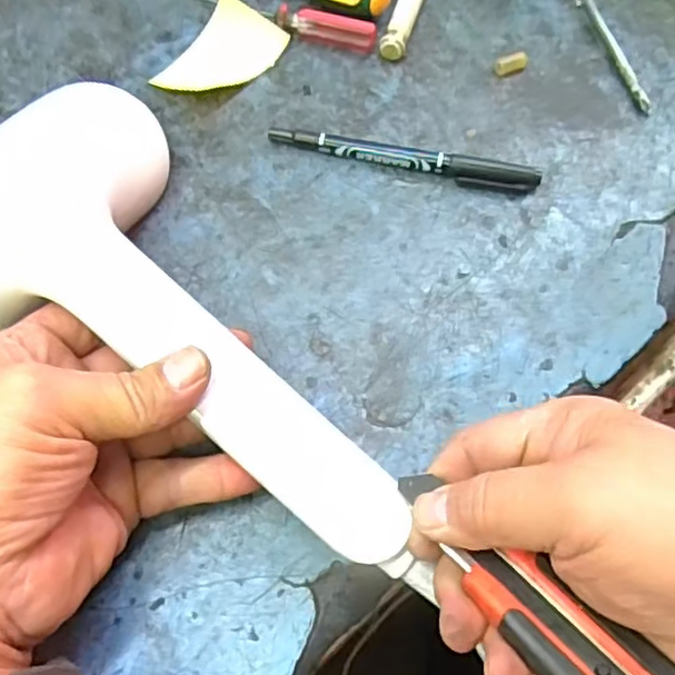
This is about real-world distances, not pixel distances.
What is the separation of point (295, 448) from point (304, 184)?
15.0 centimetres

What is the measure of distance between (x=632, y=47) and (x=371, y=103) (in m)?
0.15

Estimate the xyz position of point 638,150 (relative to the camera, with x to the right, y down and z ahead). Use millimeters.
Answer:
(155, -96, 367)

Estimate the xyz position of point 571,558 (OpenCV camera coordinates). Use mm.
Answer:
(71, 68, 214)

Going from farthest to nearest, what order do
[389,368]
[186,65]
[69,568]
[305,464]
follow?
[186,65] → [389,368] → [305,464] → [69,568]

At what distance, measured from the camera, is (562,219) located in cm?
35.0

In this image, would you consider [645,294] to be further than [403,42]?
No

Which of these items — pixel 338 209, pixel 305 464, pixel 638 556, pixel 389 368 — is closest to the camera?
pixel 638 556

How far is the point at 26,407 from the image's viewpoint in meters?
0.21

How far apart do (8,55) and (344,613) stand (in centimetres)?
34.8

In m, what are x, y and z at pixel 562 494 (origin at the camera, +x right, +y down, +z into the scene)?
(0.069, 0.048, 0.216)

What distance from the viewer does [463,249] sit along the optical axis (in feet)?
1.12

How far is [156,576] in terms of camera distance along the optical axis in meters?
0.28

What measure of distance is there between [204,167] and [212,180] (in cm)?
1.0

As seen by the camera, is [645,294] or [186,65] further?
[186,65]

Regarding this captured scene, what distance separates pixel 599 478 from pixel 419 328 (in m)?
0.13

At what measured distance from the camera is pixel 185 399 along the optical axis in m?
0.24

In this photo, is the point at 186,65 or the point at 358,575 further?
the point at 186,65

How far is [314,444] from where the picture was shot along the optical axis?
26.8 centimetres

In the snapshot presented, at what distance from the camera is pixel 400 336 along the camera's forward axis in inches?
12.67

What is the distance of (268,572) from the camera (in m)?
0.28

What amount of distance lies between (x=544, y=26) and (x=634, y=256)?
0.15 m

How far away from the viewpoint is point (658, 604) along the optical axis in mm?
205
